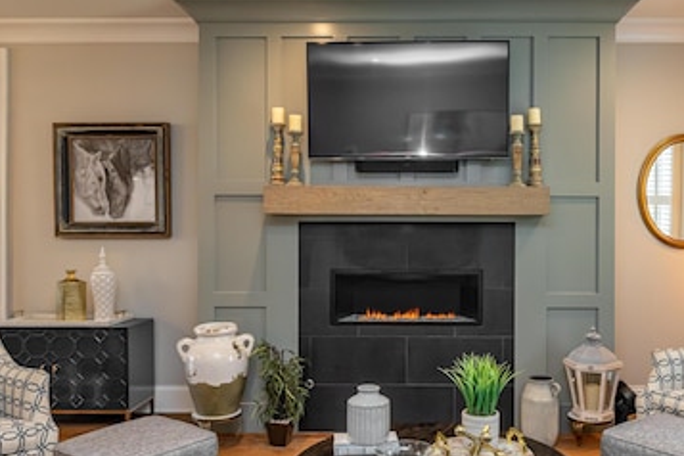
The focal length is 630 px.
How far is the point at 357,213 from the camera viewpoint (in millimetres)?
3832

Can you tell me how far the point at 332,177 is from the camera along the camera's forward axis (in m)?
4.02

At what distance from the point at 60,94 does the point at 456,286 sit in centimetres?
307

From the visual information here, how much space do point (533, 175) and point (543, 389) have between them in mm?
1388

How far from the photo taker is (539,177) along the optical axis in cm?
377

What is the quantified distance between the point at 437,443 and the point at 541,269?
190 cm

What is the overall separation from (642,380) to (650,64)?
220cm

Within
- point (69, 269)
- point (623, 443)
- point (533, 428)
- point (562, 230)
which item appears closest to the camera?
point (623, 443)

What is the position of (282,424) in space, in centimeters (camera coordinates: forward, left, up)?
(373, 34, -116)

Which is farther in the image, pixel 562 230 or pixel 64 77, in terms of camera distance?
pixel 64 77

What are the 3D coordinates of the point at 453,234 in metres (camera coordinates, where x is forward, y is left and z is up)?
(3.92, -0.71, -0.04)

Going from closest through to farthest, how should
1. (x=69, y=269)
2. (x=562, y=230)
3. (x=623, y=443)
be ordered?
(x=623, y=443) → (x=562, y=230) → (x=69, y=269)

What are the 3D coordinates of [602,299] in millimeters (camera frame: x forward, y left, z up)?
(3782, -1646, -453)

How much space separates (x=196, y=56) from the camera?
456 centimetres

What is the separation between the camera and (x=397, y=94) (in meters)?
3.88

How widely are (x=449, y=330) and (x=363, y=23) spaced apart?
201cm

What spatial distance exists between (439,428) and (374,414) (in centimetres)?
42

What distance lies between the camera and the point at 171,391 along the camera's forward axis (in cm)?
449

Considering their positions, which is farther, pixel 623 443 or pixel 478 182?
pixel 478 182

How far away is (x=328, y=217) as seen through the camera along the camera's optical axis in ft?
12.9

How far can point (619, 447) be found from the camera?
2.33 meters

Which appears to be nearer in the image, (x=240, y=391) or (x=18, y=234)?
(x=240, y=391)

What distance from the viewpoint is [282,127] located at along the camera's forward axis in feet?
13.0
